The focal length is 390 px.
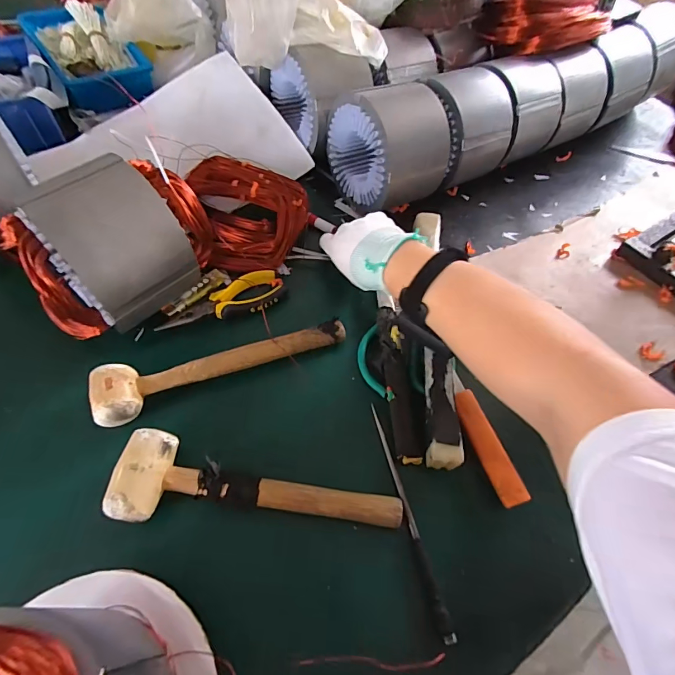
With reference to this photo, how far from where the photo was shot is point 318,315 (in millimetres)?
526

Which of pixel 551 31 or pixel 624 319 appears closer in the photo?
pixel 624 319

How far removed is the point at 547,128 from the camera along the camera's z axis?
64.3cm

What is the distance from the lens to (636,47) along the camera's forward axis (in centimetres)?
65.7

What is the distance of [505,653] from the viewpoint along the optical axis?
333mm

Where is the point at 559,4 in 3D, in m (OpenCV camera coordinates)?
(0.356, -0.536, 0.631)

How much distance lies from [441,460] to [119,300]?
34.0 cm

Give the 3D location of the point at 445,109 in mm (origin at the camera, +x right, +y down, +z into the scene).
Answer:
(147, -312, 538)

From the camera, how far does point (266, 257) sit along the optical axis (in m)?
0.522

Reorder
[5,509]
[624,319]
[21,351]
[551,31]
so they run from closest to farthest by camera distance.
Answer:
[5,509], [21,351], [624,319], [551,31]

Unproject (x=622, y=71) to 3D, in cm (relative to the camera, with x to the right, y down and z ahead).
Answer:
(47.2, -44.0, 65.1)

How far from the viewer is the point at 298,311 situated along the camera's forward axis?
0.519m

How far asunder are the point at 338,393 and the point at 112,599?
0.262 meters

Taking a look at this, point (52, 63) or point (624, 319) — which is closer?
point (624, 319)

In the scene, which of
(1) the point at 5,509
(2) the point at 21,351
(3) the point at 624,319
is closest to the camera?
(1) the point at 5,509

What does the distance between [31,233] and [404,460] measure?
0.398m

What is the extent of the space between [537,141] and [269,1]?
0.461 m

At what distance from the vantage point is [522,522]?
1.191 ft

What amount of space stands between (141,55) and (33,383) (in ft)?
1.982

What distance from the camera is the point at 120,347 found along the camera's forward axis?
453 mm

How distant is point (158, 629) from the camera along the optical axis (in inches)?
12.12

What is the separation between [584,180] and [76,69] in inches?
35.09

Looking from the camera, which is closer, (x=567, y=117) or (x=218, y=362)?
(x=218, y=362)
